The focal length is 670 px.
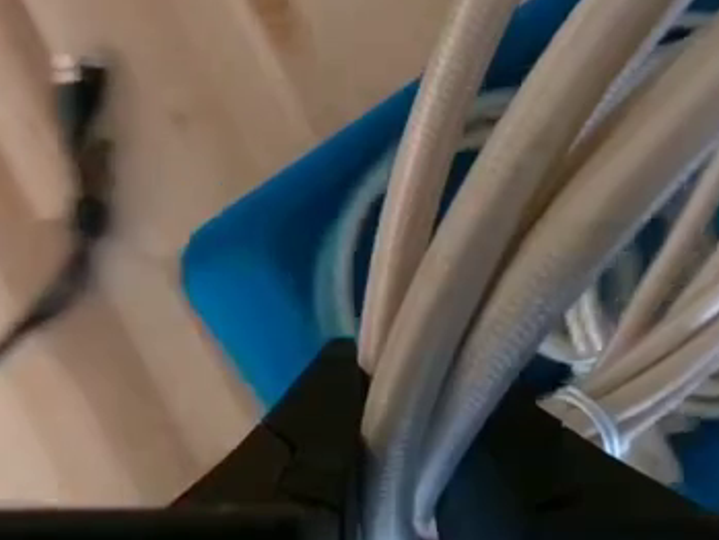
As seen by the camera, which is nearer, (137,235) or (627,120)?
(627,120)

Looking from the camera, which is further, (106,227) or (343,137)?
(106,227)

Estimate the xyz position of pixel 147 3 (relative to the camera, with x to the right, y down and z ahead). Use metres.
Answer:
(-0.093, -0.117, 0.285)

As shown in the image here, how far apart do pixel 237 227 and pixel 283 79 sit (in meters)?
0.078

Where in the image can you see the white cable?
[411, 477]

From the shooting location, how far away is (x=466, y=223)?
75 millimetres

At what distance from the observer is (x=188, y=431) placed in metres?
0.318

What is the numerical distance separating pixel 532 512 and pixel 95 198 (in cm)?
28.2

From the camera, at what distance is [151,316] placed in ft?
1.017

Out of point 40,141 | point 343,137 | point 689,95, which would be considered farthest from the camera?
point 40,141

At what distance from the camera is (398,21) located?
0.279m

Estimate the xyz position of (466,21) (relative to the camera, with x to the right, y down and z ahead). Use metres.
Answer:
(0.013, -0.031, 0.082)

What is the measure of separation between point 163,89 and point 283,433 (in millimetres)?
252

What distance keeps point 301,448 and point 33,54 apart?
28.9 cm

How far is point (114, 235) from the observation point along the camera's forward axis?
0.999 ft

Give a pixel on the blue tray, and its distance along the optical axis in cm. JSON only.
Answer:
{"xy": [260, 281], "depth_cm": 25.4}

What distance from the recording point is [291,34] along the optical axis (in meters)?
0.283

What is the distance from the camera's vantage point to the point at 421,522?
8.7 cm

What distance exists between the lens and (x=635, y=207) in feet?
0.235
